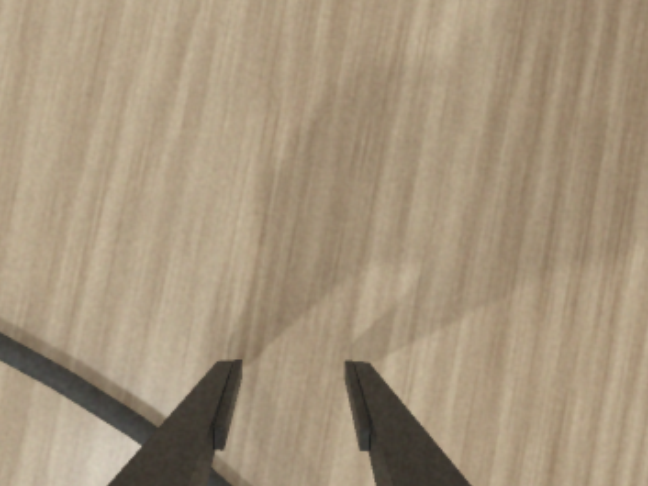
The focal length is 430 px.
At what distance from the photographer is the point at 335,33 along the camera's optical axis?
4.98 inches

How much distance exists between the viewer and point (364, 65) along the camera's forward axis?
0.128 meters

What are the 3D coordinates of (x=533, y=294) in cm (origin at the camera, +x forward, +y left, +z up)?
(13.5, -6.3, -1.5)

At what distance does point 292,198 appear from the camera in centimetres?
12.7

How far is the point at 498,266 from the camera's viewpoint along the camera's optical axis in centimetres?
13.3

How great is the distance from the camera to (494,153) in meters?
0.132

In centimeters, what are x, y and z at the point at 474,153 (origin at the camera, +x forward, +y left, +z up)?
(13.2, -4.5, 2.8)

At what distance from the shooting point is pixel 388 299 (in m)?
0.130

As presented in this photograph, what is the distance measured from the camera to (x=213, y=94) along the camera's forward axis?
0.405 feet

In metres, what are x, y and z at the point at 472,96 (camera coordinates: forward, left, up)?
(0.131, -0.044, 0.045)

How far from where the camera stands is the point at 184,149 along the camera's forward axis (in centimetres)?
12.3

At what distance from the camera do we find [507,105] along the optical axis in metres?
0.132
